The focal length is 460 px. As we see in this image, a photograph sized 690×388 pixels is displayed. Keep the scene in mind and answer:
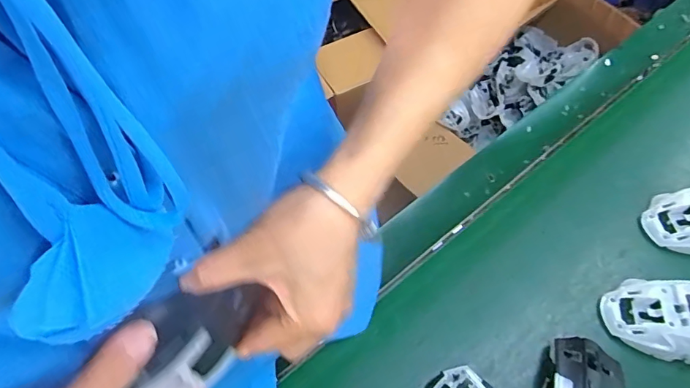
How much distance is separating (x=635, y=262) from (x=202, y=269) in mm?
417

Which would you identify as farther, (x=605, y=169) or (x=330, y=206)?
(x=605, y=169)

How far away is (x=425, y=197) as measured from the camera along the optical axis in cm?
50.3

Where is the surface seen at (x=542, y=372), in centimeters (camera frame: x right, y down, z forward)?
(17.0, 15.1, 41.4)

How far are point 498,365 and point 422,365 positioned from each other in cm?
6.5

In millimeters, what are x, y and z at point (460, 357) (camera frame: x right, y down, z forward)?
(102, 144, 425)

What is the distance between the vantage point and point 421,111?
0.249 m

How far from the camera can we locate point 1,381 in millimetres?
234

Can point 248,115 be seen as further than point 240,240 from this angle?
No

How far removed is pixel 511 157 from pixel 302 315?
35.4 cm

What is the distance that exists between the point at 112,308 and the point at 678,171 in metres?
0.571

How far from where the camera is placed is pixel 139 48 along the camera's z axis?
12.6cm

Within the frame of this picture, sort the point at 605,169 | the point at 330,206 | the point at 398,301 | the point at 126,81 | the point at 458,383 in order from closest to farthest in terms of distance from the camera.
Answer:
1. the point at 126,81
2. the point at 330,206
3. the point at 458,383
4. the point at 398,301
5. the point at 605,169

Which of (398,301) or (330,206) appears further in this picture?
(398,301)

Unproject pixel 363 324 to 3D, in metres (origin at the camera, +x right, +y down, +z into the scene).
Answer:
(0.016, 0.116, 0.428)

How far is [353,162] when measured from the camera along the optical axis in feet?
0.824

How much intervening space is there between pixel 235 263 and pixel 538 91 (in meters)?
0.846

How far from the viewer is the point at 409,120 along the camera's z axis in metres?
0.250

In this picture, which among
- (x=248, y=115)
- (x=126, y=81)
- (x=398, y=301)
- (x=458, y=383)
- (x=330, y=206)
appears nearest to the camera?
(x=126, y=81)

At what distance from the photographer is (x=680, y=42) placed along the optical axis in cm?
59.9

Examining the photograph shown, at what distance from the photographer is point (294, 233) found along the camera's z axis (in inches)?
9.68

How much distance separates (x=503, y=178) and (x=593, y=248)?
10.9cm

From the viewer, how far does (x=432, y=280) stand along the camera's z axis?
18.35 inches
